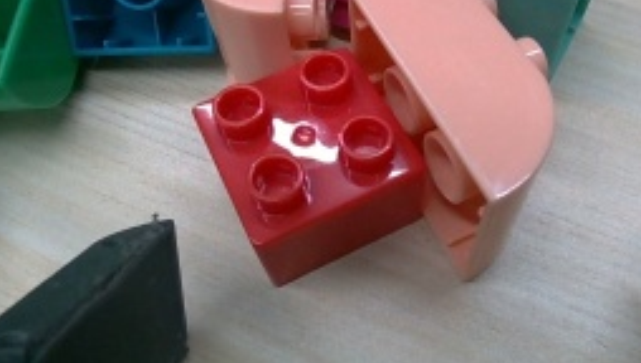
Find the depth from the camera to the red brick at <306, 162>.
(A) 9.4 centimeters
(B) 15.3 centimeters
A
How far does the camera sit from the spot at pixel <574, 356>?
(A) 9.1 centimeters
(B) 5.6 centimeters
A
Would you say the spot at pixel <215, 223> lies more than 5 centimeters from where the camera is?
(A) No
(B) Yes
B
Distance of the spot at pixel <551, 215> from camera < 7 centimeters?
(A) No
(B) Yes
A
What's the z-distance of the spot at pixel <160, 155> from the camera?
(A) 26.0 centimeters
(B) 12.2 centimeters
B
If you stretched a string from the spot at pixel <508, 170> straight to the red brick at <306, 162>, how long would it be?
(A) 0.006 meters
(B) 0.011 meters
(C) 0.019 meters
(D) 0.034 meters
D
